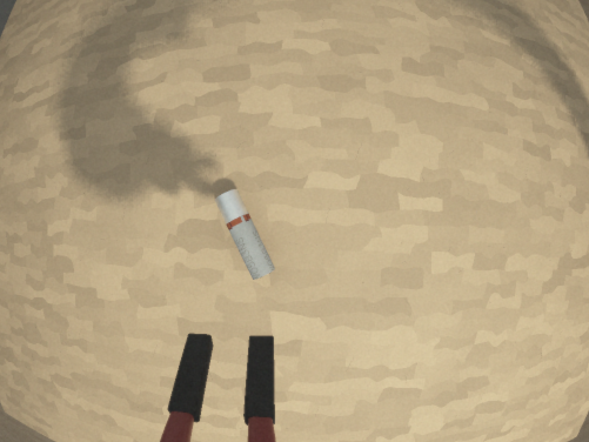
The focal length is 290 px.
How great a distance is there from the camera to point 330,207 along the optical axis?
21.7 centimetres

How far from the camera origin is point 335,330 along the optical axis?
0.22 metres

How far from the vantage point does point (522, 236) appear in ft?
0.70

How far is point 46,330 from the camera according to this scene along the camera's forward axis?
22.3cm

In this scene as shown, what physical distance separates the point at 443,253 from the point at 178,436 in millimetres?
219

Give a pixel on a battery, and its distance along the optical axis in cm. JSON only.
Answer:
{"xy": [245, 234], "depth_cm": 20.0}

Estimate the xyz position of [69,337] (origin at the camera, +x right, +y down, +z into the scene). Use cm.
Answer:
(-23.3, 11.9, 22.2)

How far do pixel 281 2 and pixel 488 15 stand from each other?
22.2cm

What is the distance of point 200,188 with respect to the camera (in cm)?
21.9

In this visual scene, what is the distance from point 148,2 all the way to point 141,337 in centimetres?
33.8

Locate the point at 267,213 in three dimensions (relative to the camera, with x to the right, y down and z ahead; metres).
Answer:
(-0.020, -0.006, 0.218)

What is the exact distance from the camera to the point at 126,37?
0.728ft

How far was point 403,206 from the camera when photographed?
0.22 metres

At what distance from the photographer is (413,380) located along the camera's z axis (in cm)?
21.5

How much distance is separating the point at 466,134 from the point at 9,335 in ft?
1.83
